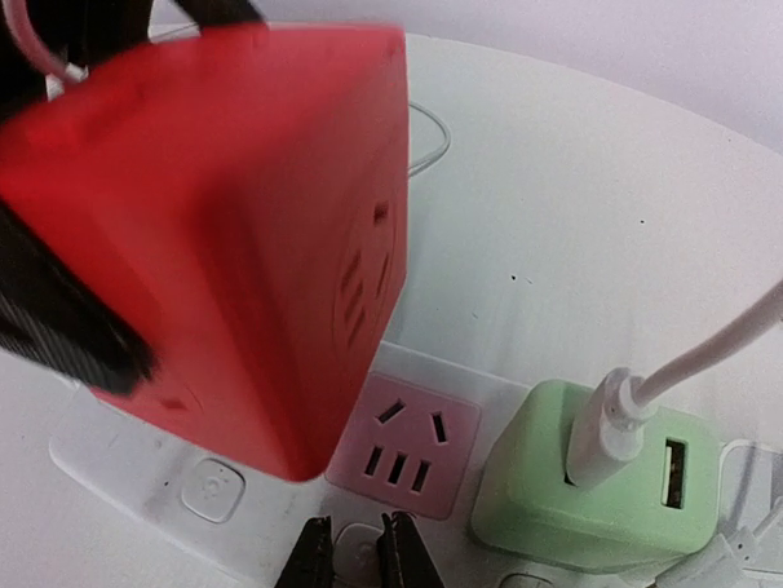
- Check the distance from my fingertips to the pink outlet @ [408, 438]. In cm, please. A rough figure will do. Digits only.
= 3
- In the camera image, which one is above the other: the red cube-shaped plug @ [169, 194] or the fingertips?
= the red cube-shaped plug @ [169, 194]
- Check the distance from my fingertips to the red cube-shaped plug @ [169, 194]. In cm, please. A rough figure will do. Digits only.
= 9
